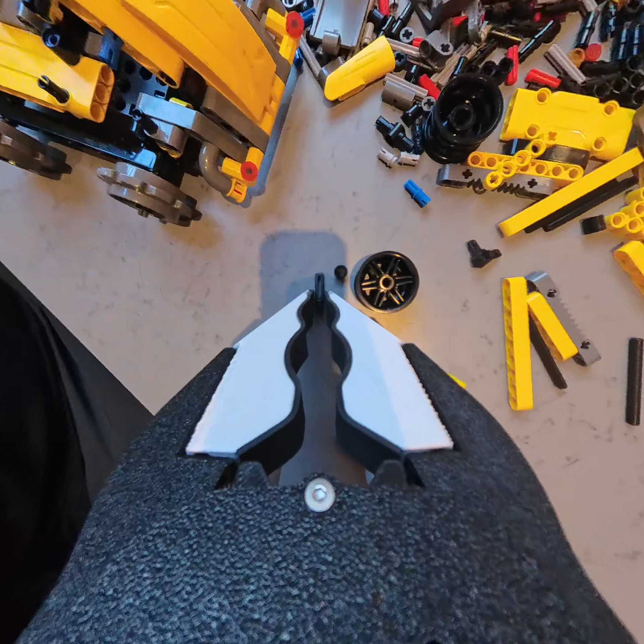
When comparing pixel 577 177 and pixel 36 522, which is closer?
pixel 577 177

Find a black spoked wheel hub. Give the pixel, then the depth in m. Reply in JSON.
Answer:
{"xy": [386, 281], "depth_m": 0.135}

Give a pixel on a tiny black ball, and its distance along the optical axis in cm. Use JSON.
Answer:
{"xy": [340, 271], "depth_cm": 14.8}

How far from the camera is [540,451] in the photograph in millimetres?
153

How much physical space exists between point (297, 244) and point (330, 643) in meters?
0.15

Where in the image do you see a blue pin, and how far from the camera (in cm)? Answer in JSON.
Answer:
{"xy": [417, 193], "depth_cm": 14.1}

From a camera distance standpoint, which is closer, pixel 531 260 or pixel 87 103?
pixel 87 103

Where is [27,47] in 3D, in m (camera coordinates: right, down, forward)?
(-0.124, -0.115, 0.114)

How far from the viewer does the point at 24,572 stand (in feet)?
0.73

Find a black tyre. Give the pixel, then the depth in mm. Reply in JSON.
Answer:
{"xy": [463, 116], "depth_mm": 132}

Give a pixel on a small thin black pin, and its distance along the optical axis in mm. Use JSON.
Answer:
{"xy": [319, 285], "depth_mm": 147}

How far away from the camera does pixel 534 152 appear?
0.444 feet

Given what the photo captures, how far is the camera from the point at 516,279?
0.462 ft

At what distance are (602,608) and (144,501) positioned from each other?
8.1 centimetres

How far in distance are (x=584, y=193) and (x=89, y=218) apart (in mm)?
268

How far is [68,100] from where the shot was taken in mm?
114

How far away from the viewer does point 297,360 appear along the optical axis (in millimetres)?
102

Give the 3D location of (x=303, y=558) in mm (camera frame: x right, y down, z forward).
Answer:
(-3, 38, 44)

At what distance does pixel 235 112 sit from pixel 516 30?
146 mm

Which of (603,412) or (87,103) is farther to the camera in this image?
(603,412)

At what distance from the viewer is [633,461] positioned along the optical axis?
15.0 cm

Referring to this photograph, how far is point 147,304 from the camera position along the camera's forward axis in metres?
0.16
